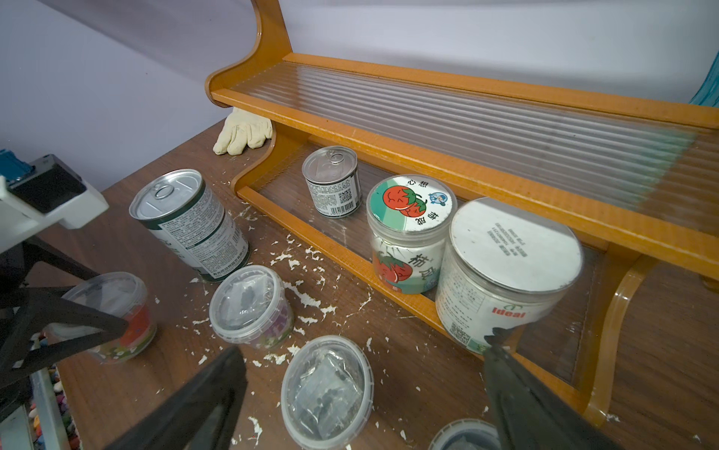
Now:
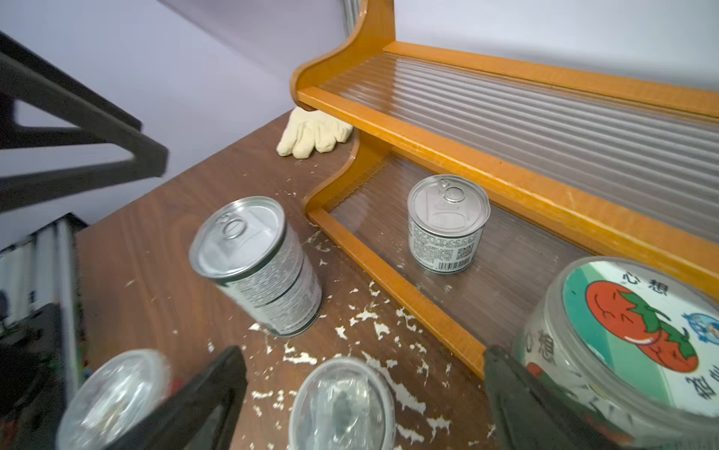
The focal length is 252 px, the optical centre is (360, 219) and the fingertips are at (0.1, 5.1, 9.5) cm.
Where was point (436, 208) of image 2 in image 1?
[322, 168]
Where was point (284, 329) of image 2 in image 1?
[216, 273]
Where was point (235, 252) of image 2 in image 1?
[165, 205]
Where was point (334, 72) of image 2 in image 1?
[242, 77]
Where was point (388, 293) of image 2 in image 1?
[299, 238]
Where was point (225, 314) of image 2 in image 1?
[169, 277]
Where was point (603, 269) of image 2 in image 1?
[399, 180]
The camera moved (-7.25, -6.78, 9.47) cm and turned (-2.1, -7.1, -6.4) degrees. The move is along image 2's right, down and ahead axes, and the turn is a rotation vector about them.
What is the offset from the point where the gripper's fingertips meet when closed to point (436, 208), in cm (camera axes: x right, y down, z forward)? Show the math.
Same point in image 1: (322, 168)
Lens distortion: small
Without the rotation = (322, 168) rotated by (2.1, 7.1, 6.4) degrees = (360, 157)
Shift in x = 360 - 436 = -76 px
Pixels from centre = 360 - 360 = 0 px
Depth = (focal length × move right - pixels from centre × move ahead) / shift = (252 × (-7.25) - 0 × 9.47) / (-76) = (-1827 - 0) / (-76) = -1827 / (-76) = 24.0 cm
Right of the camera = (x - centre x) × depth / focal length = (436 - 360) × 24.0 / 252 = 7.2 cm
Down from the camera = (y - centre y) × depth / focal length = (208 - 219) × 24.0 / 252 = -1.0 cm
Offset = (right, down, depth) - fingertips = (7.2, -1.0, 24.0) - (0.1, 5.1, 9.5) = (7.1, -6.1, 14.5) cm
Between the fingers? no
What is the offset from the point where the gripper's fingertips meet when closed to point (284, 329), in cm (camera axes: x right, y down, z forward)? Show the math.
Same point in image 1: (216, 273)
Lens distortion: small
Without the rotation = (216, 273) rotated by (2.1, 7.1, 6.4) degrees = (251, 247)
Shift in y = 247 - 329 = -82 px
Pixels from centre = 247 - 219 = 28 px
Depth = (focal length × move down - pixels from centre × move ahead) / shift = (252 × (-6.78) - 28 × 9.47) / (-82) = (-1708.56 - 265.16) / (-82) = -1973.72 / (-82) = 24.1 cm
Right of the camera ≈ -7.2 cm
Down from the camera ≈ 9.8 cm
Offset = (right, down, depth) - fingertips = (-7.2, 9.8, 24.1) - (0.1, 5.1, 9.5) = (-7.3, 4.7, 14.6) cm
Between the fingers? no
